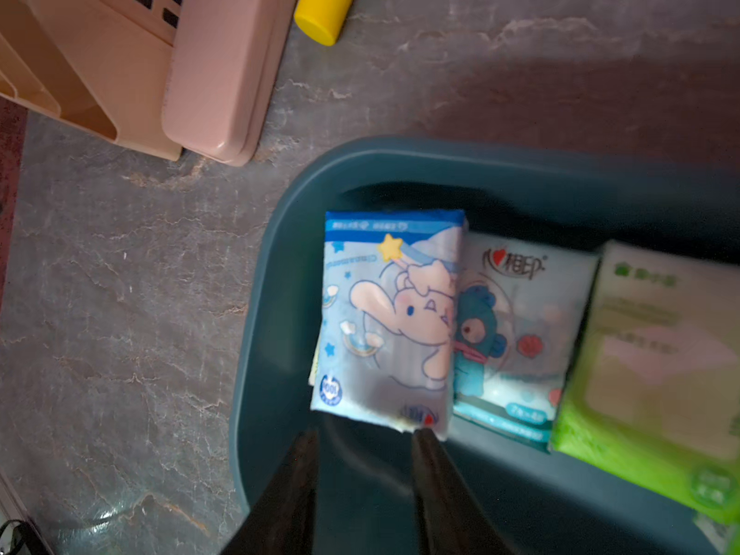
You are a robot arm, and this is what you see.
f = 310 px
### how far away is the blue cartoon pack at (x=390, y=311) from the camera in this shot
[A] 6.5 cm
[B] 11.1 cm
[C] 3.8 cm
[B]

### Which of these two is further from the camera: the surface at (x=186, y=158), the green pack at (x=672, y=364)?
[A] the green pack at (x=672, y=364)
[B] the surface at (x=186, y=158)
[B]

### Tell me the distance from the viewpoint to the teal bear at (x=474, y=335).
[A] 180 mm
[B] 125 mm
[B]

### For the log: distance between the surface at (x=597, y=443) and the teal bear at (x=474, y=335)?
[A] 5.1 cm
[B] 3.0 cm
[A]

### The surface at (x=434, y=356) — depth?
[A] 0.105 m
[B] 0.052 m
[A]

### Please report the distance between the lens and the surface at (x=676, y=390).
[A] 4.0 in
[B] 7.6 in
[A]

